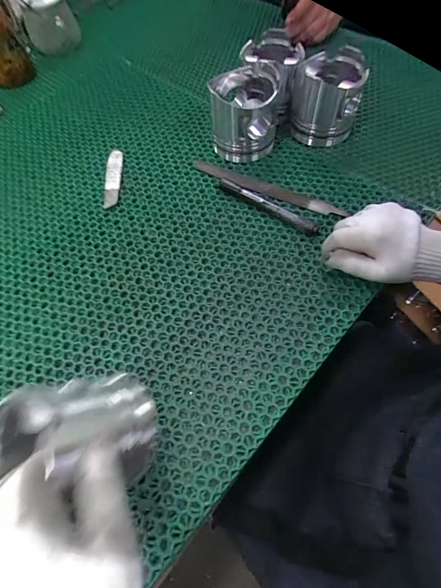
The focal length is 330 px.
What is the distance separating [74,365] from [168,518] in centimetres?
17.4

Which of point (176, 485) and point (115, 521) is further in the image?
point (176, 485)

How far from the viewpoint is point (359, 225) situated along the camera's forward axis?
34.8cm

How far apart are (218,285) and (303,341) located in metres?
0.115

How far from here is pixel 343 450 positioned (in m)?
0.398

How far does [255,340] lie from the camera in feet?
1.176

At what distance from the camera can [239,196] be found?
1.451ft

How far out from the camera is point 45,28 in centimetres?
60.1

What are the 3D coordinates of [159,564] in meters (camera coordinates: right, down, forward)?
(-0.049, 0.218, 0.269)

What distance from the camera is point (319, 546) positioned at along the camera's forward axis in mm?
360

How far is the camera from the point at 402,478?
0.317 meters

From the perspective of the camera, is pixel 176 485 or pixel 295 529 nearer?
pixel 176 485

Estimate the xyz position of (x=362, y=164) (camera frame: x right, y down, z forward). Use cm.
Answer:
(20.0, -18.2, 47.0)

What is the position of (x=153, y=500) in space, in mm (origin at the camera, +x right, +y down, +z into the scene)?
(-59, 182, 293)

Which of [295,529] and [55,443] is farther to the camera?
[295,529]

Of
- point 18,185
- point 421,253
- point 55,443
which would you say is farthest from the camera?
point 18,185

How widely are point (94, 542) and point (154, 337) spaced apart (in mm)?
206

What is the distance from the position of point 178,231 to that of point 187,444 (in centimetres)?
25.4

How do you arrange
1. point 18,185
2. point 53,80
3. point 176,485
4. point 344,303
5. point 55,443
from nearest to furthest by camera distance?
point 55,443 → point 176,485 → point 344,303 → point 18,185 → point 53,80

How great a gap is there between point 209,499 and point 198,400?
84 mm

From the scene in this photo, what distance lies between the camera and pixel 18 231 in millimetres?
446

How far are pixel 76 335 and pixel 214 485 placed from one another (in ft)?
0.694

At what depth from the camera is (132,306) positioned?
38.4 centimetres
